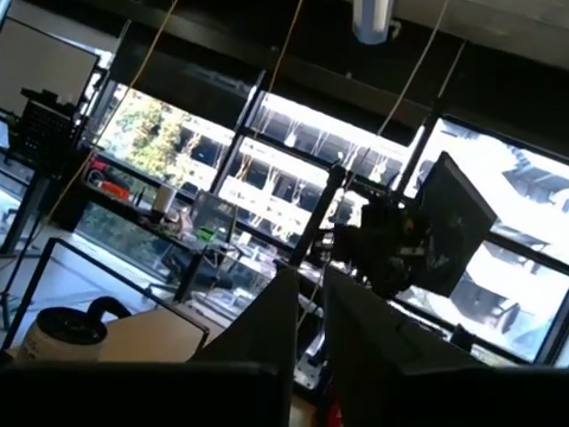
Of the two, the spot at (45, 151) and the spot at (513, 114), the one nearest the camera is the spot at (45, 151).
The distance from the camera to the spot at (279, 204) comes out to 329 cm.
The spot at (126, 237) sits 356 cm from the camera.
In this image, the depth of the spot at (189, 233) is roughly 248 cm.
